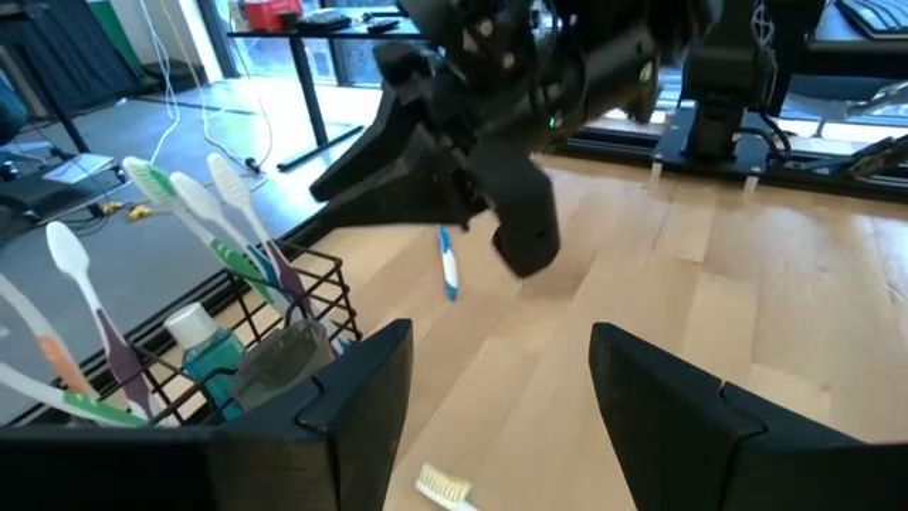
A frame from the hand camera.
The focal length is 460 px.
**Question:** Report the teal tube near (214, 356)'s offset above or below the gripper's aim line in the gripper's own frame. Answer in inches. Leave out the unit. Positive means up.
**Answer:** -3.8

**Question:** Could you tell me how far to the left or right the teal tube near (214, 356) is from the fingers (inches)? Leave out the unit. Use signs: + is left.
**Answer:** +6.3

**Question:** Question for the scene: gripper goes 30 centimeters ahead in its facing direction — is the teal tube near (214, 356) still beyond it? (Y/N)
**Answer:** N

